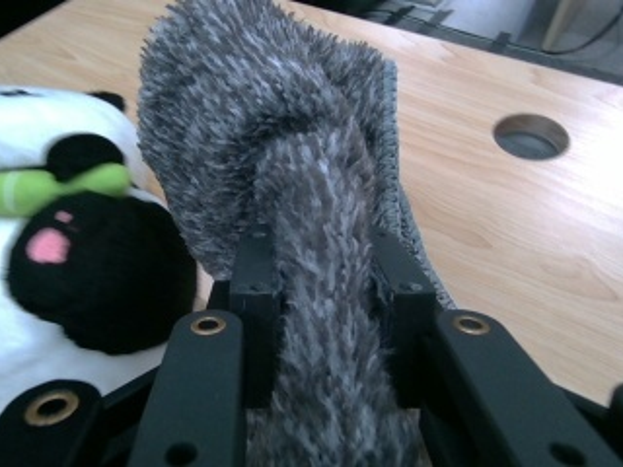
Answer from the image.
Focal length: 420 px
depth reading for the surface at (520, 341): 0.23 m
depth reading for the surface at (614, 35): 1.44 m
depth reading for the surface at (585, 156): 0.30 m
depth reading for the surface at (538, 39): 1.46 m
